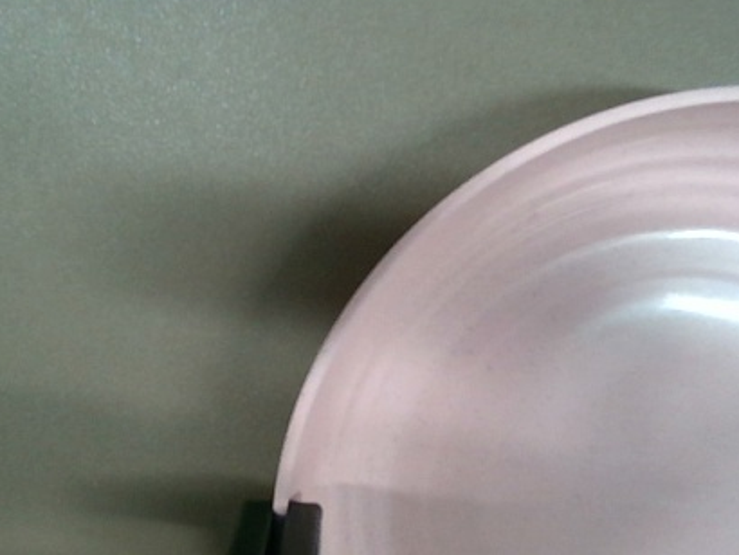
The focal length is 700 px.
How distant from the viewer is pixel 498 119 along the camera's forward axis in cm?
16.3

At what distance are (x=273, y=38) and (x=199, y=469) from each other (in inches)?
4.15

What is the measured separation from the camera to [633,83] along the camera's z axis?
164 millimetres

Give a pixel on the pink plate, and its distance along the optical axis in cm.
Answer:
(606,406), 17.8 cm

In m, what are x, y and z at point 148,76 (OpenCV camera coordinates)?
(-0.050, -0.045, 0.156)

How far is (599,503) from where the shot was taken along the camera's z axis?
0.601 feet

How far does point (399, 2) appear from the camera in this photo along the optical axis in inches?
6.19

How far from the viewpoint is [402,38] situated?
0.159 meters

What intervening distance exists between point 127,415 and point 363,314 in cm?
6.5

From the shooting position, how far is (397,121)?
0.530 feet

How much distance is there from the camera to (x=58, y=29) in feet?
0.501

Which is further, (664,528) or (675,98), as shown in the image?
(664,528)

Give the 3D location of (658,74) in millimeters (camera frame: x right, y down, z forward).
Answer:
(65, -46, 164)

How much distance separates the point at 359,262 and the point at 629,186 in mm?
63

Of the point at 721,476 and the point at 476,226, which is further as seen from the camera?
the point at 721,476

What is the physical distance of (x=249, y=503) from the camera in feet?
0.519

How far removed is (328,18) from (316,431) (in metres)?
0.093

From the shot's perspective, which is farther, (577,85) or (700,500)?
(700,500)
